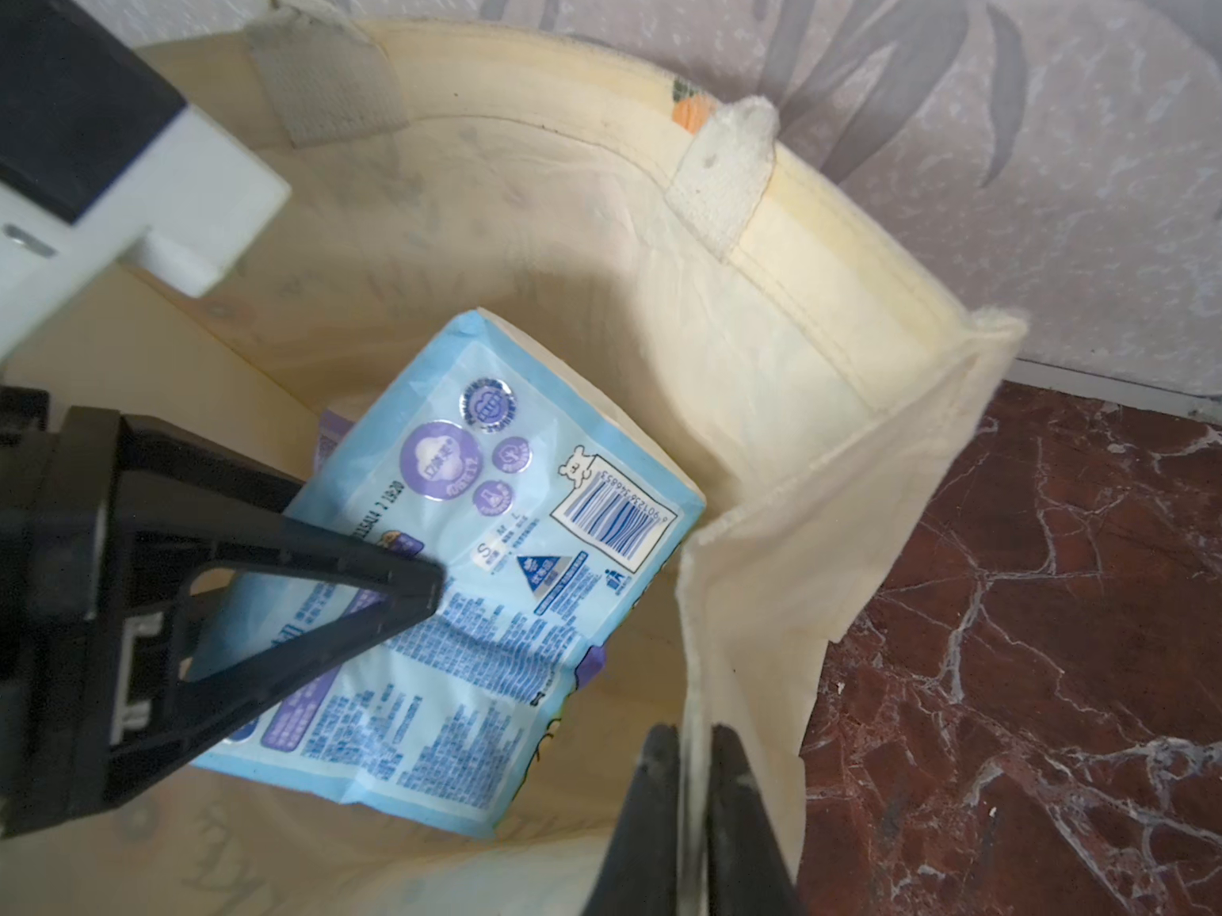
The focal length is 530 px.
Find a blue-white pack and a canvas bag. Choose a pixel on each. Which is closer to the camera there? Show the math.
Blue-white pack: at (480, 471), depth ≈ 16.2 cm
Canvas bag: at (502, 171), depth ≈ 21.6 cm
Comparison: 16.2 < 21.6
Closer to the camera: blue-white pack
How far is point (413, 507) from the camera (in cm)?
15.8
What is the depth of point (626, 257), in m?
0.215
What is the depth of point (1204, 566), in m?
0.357
